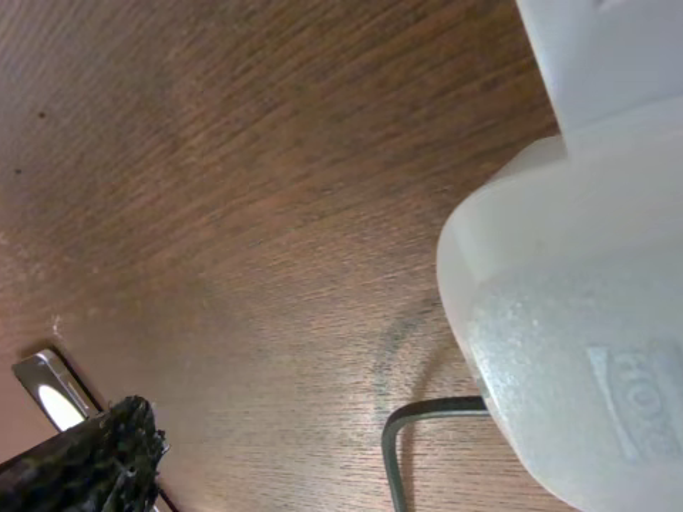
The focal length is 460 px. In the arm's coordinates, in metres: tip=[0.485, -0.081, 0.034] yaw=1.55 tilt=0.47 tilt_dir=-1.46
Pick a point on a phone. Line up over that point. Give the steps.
Phone: pixel (46, 376)
Where the gripper would land: (450, 316)
Offset right in the image ≈ -0.251 m
Offset up in the image ≈ -0.124 m
Image right, in the arm's axes = (cos(yaw), sin(yaw)) = (cos(1.55), sin(1.55)) = (0.021, 1.000)
Image up, in the arm's axes = (-sin(yaw), cos(yaw)) = (-1.000, 0.021)
Move = offset right * image right + offset up * image up = -0.251 * (0.021, 1.000) + (-0.124) * (-1.000, 0.021) = (0.119, -0.254) m
Goal = tip + move = (0.485, -0.081) + (0.119, -0.254) = (0.604, -0.335) m
Distance to move = sqrt(0.119^2 + (-0.254)^2) = 0.280 m
Lined up before moving (within 0.02 m)? 0.280 >= 0.02, so no
